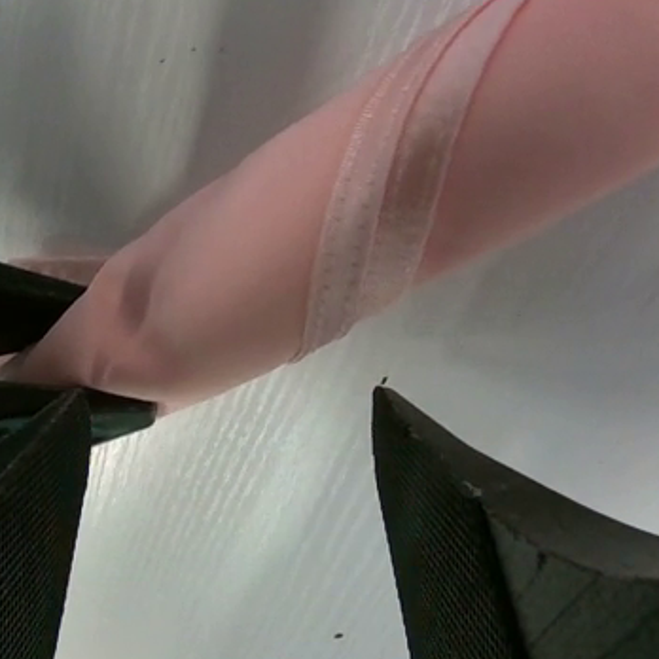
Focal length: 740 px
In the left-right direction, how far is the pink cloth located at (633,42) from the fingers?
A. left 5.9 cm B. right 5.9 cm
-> B
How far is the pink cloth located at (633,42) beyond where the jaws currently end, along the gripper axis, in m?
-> 0.013 m
